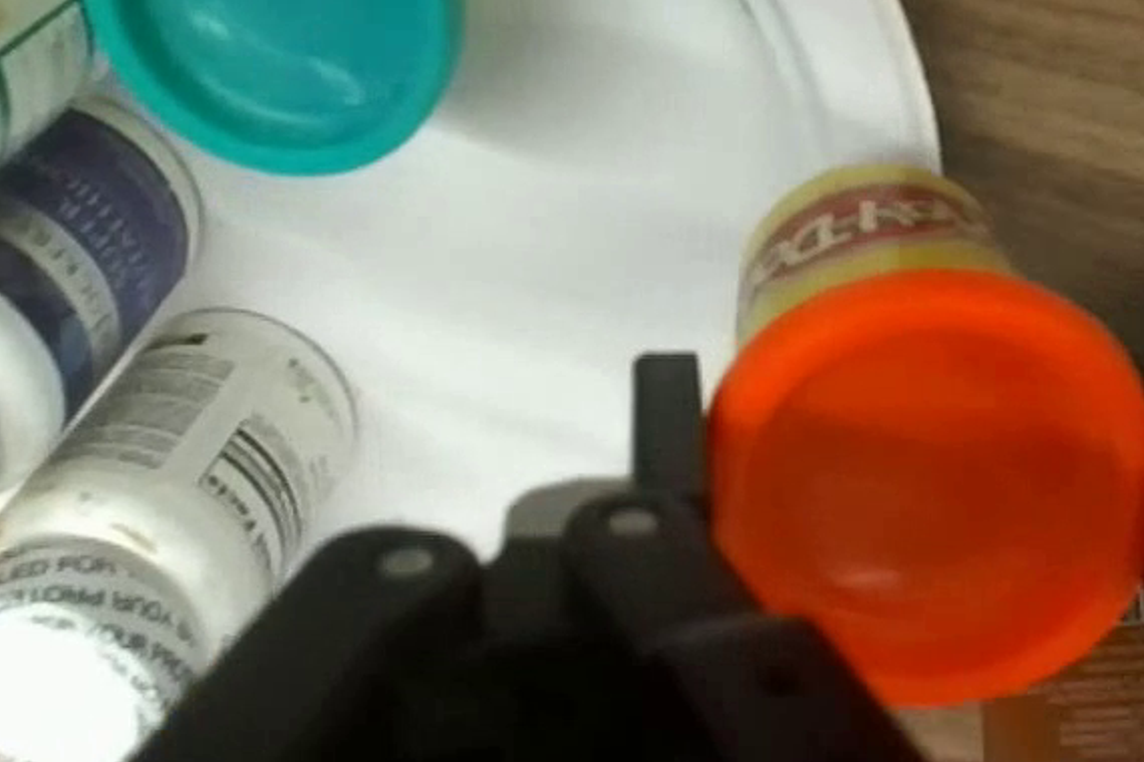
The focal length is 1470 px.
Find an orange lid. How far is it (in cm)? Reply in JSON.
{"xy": [932, 430], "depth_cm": 15.4}
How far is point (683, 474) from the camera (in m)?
0.14
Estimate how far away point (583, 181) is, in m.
0.26
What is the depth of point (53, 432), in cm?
23.2
